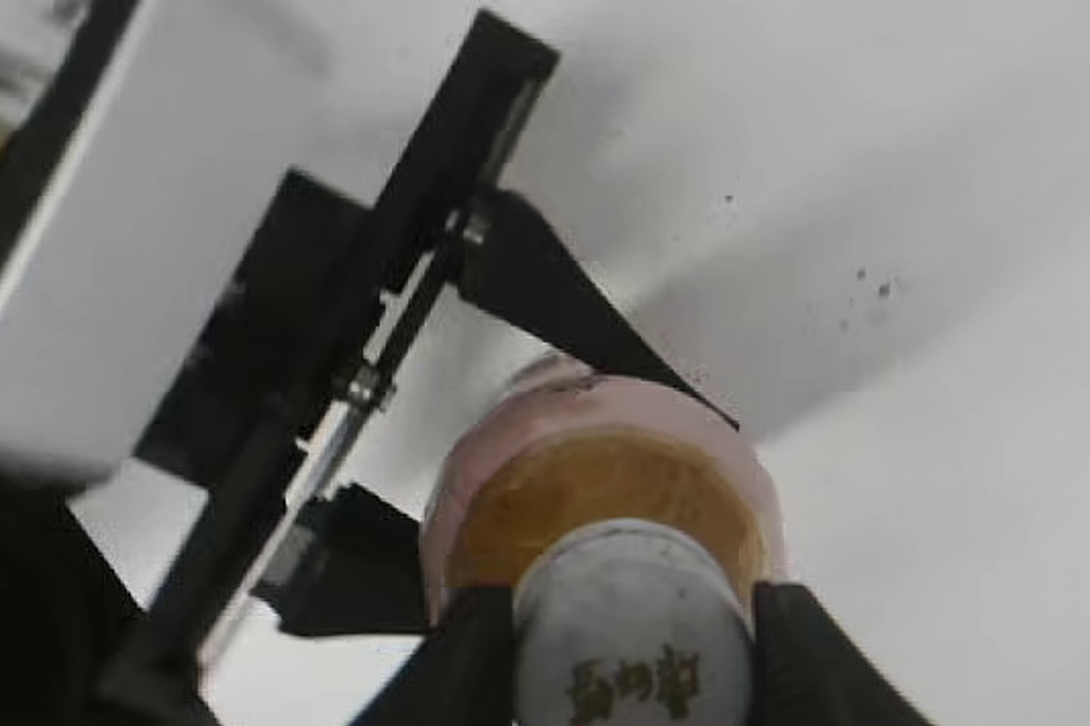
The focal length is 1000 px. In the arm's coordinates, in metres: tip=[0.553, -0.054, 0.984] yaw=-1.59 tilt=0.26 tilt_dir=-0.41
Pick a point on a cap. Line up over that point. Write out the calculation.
Cap: pixel (631, 684)
Going straight down, the gripper lands at: (636, 661)
Gap right in the picture ≈ -0.002 m
Gap up in the picture ≈ 0.002 m
Picture right, in the arm's axes = (cos(yaw), sin(yaw)) = (cos(-1.59), sin(-1.59)) = (-0.019, -1.000)
Picture up, in the arm's axes = (-sin(yaw), cos(yaw)) = (1.000, -0.019)
Move = gap right × picture right + gap up × picture up = -0.002 × (-0.019, -1.000) + 0.002 × (1.000, -0.019) = (0.002, 0.002) m
Goal = tip + move = (0.553, -0.054) + (0.002, 0.002) = (0.555, -0.052) m
Distance to move = √(0.002² + 0.002²) = 0.003 m
Lined up to begin with (within 0.02 m)? 0.003 < 0.02, so yes
